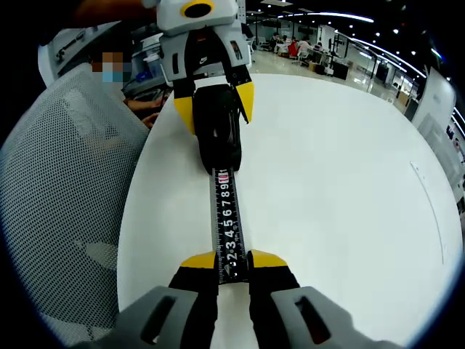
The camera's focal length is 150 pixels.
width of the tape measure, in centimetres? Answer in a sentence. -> The breadth of the tape measure is about 2.1 cm.
